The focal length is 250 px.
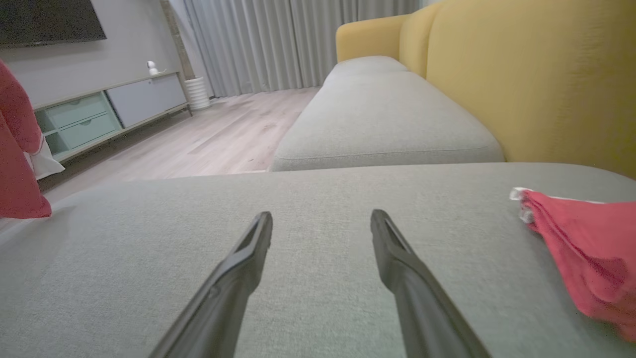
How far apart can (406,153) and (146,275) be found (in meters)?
0.507

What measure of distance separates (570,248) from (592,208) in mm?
80

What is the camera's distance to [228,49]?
3.442m

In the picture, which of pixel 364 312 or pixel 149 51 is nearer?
pixel 364 312

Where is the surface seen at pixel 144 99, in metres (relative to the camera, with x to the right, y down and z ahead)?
(-1.607, -0.923, 2.214)

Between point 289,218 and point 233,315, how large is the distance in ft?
0.761

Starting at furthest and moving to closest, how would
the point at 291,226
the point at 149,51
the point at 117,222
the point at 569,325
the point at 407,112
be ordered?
the point at 149,51 → the point at 407,112 → the point at 117,222 → the point at 291,226 → the point at 569,325

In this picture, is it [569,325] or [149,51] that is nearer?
[569,325]

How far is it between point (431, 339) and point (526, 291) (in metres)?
0.194

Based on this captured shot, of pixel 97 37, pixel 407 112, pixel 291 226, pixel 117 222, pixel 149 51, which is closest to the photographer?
pixel 291 226

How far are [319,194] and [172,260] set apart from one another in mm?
194

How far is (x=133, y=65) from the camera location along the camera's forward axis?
245.2 centimetres

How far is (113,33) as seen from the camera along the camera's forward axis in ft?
7.302

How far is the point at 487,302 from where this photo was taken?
0.608 ft

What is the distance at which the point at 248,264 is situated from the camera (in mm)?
81

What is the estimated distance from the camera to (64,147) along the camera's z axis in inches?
64.19

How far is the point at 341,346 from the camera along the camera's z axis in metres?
0.174

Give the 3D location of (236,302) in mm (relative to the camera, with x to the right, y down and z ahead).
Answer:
(-24, 30, 71)

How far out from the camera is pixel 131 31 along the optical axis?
242.6 centimetres

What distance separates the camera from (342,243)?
25.2 cm

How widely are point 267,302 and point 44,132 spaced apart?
2281 mm

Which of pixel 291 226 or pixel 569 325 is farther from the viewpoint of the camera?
pixel 291 226

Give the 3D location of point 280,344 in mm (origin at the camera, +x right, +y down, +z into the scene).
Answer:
(-28, 108, 180)
